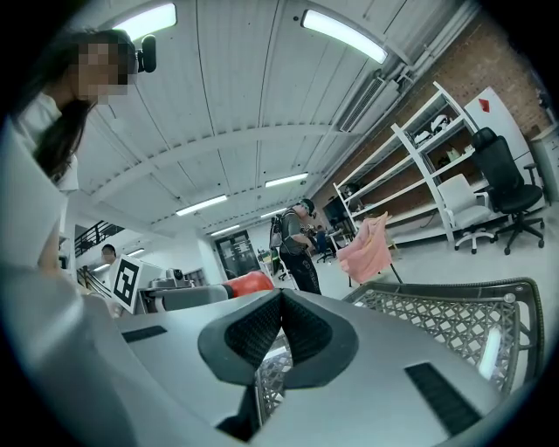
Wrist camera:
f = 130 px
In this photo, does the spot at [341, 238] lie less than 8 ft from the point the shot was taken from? no
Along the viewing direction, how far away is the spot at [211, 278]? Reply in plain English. It's roughly 13.7 ft from the lens.
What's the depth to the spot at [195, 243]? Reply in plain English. Depth: 13.7 ft.
